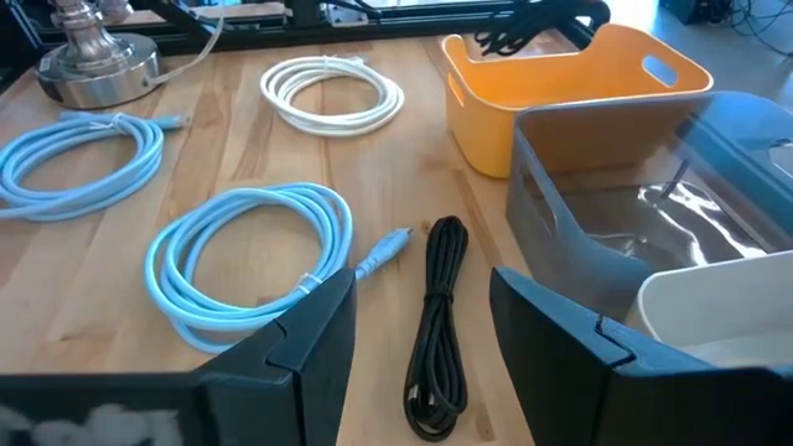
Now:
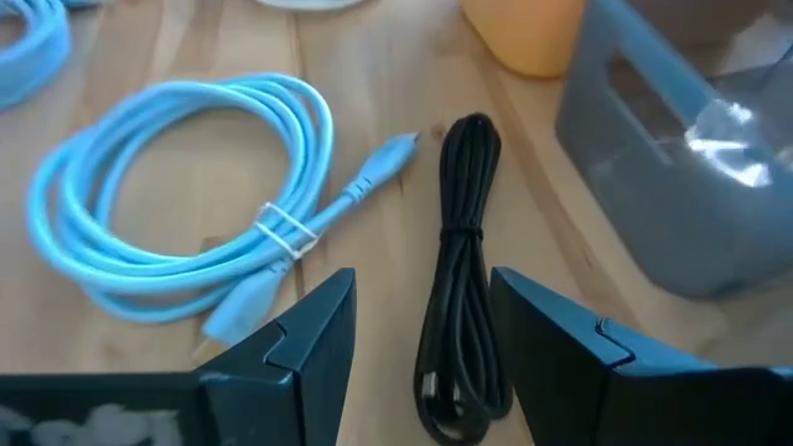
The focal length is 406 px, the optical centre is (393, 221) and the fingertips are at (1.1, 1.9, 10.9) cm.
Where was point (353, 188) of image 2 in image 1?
[365, 265]
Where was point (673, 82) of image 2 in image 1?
[550, 193]
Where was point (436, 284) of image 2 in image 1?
[420, 331]
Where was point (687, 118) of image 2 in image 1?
[556, 216]
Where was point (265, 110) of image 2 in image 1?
[304, 208]
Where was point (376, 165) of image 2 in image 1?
[381, 249]
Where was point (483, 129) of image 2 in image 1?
[455, 226]
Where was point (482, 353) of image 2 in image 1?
[447, 372]
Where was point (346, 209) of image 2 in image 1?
[360, 279]
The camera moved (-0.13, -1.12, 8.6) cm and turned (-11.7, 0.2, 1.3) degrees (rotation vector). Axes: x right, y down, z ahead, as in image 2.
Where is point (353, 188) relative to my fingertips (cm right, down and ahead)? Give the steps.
In image 1: (365, 265)
Lens distortion: small
Corrected for the turn = (365, 265) rotated by (11.7, -0.2, -1.3) degrees = (364, 182)
Parallax in x = 364 - 353 = 11 px
Pixels from centre = 364 - 393 = -29 px
Depth = (focal length × move right - pixels from centre × move ahead) / parallax = (406 × (-0.13) - (-29) × 8.6) / 11 = (-52.78 - (-249.4)) / 11 = 196.62 / 11 = 17.9 cm
Right of the camera = (x - centre x) × depth / focal length = (353 - 393) × 17.9 / 406 = -1.8 cm
Down from the camera = (y - centre y) × depth / focal length = (188 - 221) × 17.9 / 406 = -1.5 cm
Offset = (right, down, depth) - fingertips = (-1.8, -1.5, 17.9) - (1.1, 1.9, 10.9) = (-2.9, -3.4, 7.0) cm
Between the fingers? no
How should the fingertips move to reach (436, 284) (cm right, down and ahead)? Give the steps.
In image 1: (420, 331)
Lens distortion: small
Corrected for the turn = (420, 331) rotated by (11.7, -0.2, -1.3) degrees = (419, 245)
Parallax in y = 245 - 284 = -39 px
Pixels from centre = 245 - 221 = 24 px
Depth = (focal length × move down - pixels from centre × move ahead) / parallax = (406 × (-1.12) - 24 × 8.6) / (-39) = (-454.72 - 206.4) / (-39) = -661.12 / (-39) = 17.0 cm
Right of the camera = (x - centre x) × depth / focal length = (436 - 393) × 17.0 / 406 = 1.8 cm
Down from the camera = (y - centre y) × depth / focal length = (284 - 221) × 17.0 / 406 = 2.6 cm
Offset = (right, down, depth) - fingertips = (1.8, 2.6, 17.0) - (1.1, 1.9, 10.9) = (0.7, 0.7, 6.1) cm
Between the fingers? no
